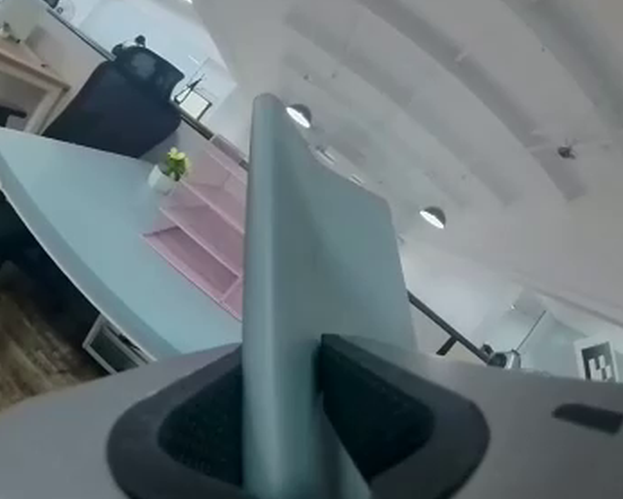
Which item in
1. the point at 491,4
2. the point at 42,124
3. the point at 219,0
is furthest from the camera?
the point at 219,0

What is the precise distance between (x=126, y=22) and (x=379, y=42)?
4.95 metres

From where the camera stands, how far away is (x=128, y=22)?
3.47 m

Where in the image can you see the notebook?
(302,331)

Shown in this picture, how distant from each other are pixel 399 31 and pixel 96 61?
341.9 centimetres

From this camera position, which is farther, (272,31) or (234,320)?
(272,31)

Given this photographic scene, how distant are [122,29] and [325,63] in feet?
13.73

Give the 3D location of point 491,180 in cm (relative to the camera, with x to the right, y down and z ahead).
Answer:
(292.1, -101.1, 390.9)

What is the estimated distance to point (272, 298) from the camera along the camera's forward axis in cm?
10.2

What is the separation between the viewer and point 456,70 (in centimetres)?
274.0

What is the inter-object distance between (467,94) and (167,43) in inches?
209.81

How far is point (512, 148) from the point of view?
10.368ft

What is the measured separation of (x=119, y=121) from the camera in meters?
0.83

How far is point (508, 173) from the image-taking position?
3.55 m

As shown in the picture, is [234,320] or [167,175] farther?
[167,175]

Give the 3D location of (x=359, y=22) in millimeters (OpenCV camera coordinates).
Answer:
(734, -3030, 2876)

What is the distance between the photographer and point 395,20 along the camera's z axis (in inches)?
101.55

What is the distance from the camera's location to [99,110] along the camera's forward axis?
2.648 feet
